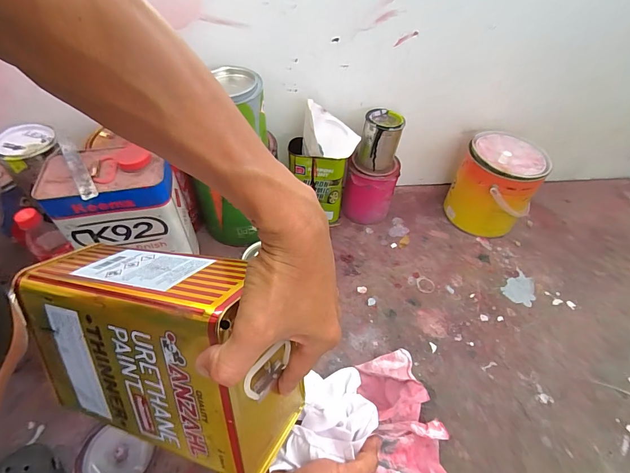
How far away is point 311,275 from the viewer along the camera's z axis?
0.778 ft

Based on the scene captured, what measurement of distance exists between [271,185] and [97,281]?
0.197m

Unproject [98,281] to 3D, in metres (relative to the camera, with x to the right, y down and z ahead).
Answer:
(-0.189, 0.040, 0.304)

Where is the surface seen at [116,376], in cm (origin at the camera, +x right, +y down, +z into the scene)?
(-17.5, 12.4, 30.6)

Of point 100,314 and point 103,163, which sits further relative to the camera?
point 103,163

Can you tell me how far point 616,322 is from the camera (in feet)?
2.163

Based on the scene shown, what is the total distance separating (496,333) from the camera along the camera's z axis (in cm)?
63.2

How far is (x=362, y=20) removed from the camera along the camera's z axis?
593 mm

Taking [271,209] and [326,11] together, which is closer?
[271,209]

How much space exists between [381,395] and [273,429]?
0.815 ft

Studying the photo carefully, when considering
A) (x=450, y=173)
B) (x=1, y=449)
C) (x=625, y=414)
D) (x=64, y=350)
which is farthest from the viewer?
(x=450, y=173)

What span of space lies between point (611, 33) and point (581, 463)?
0.816 metres

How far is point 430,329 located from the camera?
62.9 centimetres

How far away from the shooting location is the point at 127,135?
21.7 centimetres

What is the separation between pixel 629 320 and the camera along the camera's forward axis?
661 millimetres

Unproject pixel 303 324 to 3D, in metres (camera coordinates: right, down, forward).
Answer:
(-0.008, 0.061, 0.241)

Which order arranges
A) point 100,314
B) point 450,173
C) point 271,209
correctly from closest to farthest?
point 271,209
point 100,314
point 450,173

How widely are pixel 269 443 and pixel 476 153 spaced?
643 mm

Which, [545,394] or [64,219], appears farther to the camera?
[545,394]

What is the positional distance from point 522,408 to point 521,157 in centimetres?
47.7

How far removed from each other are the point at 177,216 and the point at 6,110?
41.8 cm

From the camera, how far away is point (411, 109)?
2.389 ft

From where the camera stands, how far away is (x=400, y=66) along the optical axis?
25.56 inches
